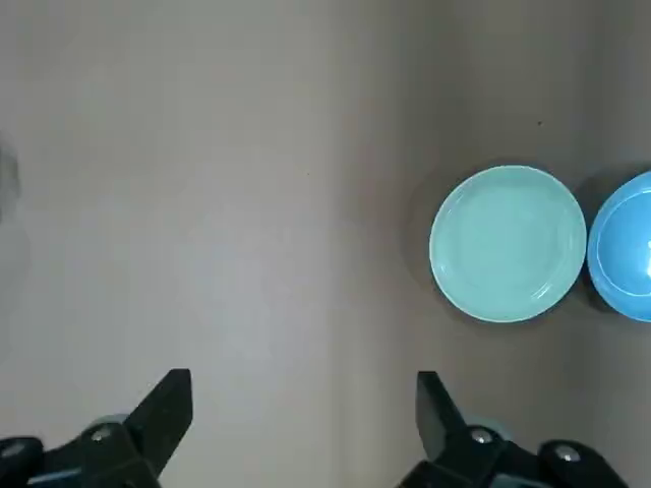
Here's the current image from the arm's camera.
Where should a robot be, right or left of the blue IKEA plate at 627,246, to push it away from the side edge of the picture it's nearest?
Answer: right
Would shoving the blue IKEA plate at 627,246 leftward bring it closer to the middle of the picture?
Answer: yes
